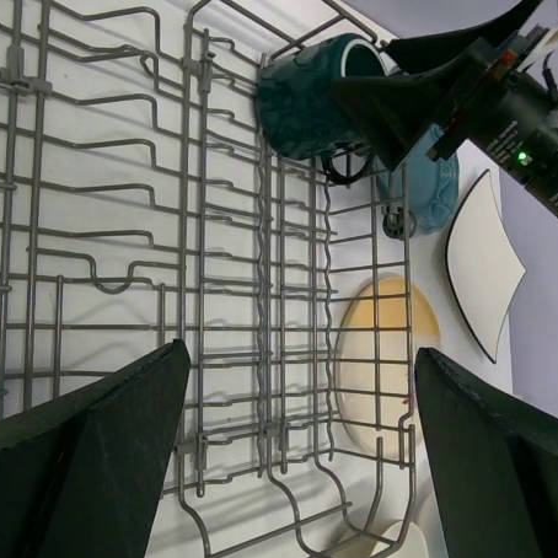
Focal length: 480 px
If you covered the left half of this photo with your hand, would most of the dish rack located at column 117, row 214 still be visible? no
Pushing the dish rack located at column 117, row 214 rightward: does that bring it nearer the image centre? yes
